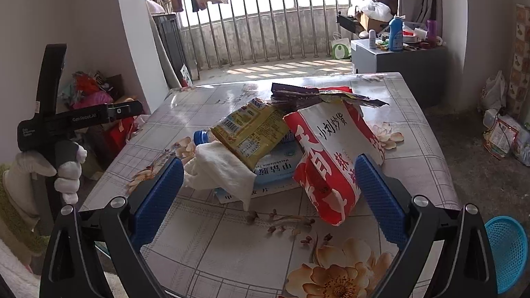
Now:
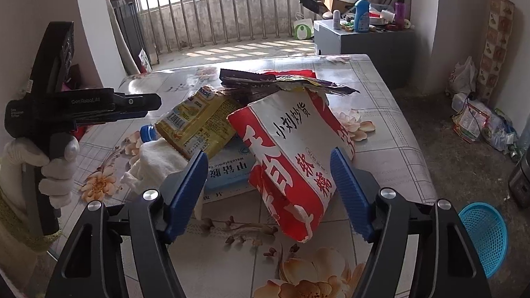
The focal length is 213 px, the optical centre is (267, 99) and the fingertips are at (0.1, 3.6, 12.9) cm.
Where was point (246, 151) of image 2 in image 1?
[291, 154]
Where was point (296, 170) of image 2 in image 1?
[335, 164]
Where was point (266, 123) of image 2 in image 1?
[312, 126]
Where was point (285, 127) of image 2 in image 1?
[326, 131]
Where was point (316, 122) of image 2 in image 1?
[351, 130]
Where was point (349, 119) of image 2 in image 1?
[381, 131]
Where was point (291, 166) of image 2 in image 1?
[330, 160]
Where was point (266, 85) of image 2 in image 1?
[311, 97]
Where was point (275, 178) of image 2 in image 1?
[318, 166]
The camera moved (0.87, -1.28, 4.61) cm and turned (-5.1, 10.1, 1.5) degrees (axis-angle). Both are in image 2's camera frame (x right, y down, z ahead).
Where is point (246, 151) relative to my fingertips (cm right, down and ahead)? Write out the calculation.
In image 1: (291, 154)
Lens distortion: small
With the camera's turn undone = (291, 154) rotated by (5.1, -10.1, -1.5) degrees = (254, 134)
Parallax in y = 134 - 151 = -17 px
Pixels from centre = 134 - 99 = 35 px
Depth = (focal length * move down - pixels from centre * move ahead) / parallax = (213 * (-1.28) - 35 * 4.61) / (-17) = (-272.64 - 161.35) / (-17) = -433.99 / (-17) = 25.5 cm
Right of the camera: about -2.6 cm
Down from the camera: about 6.4 cm
From the fingertips = (right, down, depth) - fingertips = (-2.6, 6.4, 25.5) - (0.1, 3.6, 12.9) = (-2.7, 2.8, 12.6) cm
Between the fingers? no
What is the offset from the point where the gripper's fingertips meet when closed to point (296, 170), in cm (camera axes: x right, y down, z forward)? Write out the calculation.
In image 1: (335, 164)
Lens distortion: small
With the camera's turn undone = (335, 164) rotated by (5.1, -10.1, -1.5) degrees = (296, 140)
Parallax in y = 140 - 170 = -30 px
Pixels from centre = 140 - 99 = 41 px
Depth = (focal length * move down - pixels from centre * move ahead) / parallax = (213 * (-1.28) - 41 * 4.61) / (-30) = (-272.64 - 189.01) / (-30) = -461.65 / (-30) = 15.4 cm
Right of the camera: about 2.2 cm
Down from the camera: about 5.4 cm
From the fingertips = (right, down, depth) - fingertips = (2.2, 5.4, 15.4) - (0.1, 3.6, 12.9) = (2.1, 1.8, 2.5) cm
Between the fingers? no
